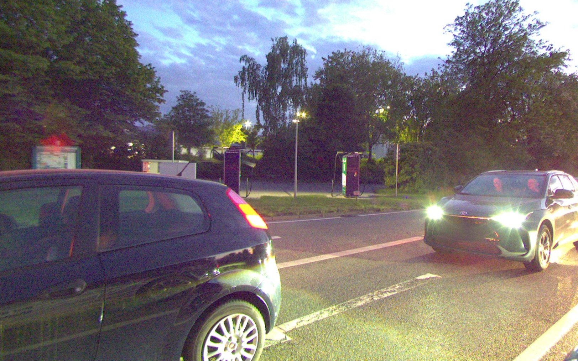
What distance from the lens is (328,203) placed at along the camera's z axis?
15.5 meters

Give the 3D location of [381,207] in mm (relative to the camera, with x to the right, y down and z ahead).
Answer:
(3653, 1013, 13741)

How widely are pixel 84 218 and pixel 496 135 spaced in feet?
118

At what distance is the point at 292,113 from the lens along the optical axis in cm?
3569

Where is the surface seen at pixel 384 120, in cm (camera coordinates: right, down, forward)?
(1240, -748, 4532)

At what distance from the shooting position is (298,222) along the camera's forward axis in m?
10.5

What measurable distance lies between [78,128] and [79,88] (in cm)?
352

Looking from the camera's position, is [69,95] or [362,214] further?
[69,95]

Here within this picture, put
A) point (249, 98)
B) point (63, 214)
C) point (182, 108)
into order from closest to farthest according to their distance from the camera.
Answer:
point (63, 214)
point (249, 98)
point (182, 108)

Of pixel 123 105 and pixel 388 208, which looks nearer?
pixel 388 208

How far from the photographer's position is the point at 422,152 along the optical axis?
2424cm

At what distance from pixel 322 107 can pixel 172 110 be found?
21.1 m

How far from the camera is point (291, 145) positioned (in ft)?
115

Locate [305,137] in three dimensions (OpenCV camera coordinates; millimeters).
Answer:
(1644, -4125, 35453)

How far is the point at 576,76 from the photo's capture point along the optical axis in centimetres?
3440

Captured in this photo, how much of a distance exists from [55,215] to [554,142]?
137 feet

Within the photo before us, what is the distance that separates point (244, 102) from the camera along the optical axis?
35103 millimetres

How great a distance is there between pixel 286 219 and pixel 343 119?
26.6m

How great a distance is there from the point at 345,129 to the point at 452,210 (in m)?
31.3

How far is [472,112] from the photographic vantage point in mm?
32446

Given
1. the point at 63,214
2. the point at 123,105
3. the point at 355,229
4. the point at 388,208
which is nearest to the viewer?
the point at 63,214

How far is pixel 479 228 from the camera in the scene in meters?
5.50

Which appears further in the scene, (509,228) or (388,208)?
(388,208)
